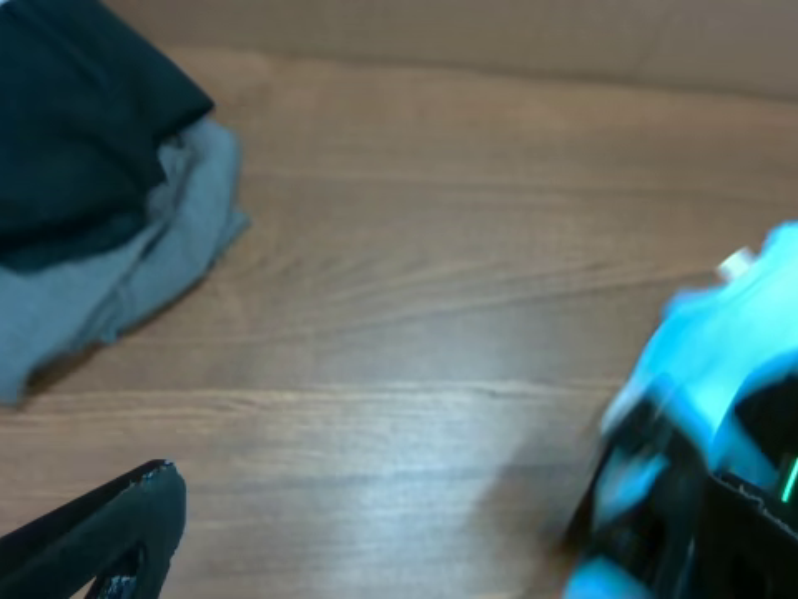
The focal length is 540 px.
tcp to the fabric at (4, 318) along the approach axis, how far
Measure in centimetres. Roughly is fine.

23

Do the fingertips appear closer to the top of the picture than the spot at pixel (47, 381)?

no

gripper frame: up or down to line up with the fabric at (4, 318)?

down

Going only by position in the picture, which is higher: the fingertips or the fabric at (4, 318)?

the fabric at (4, 318)

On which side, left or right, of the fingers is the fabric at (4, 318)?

left

